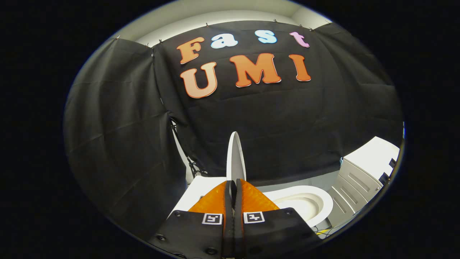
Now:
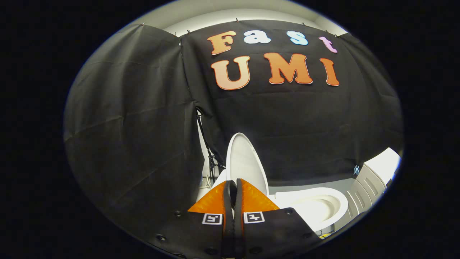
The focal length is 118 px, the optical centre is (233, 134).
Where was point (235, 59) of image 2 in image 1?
[202, 67]
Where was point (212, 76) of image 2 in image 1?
[182, 85]
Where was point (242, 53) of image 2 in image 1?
[209, 59]
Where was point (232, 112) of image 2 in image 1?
[204, 119]
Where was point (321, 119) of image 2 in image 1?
[294, 116]
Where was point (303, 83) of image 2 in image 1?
[271, 82]
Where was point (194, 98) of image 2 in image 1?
[168, 109]
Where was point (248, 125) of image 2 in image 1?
[221, 130]
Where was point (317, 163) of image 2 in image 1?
[298, 160]
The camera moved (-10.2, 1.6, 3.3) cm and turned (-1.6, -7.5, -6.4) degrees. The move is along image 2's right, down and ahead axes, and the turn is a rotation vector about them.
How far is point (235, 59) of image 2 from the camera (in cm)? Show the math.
Match in image 1: (202, 67)
Lens distortion: too large to triangulate
Depth ≈ 85.3 cm
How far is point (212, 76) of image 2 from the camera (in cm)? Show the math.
Match in image 1: (182, 85)
Lens distortion: too large to triangulate
Depth ≈ 97.9 cm
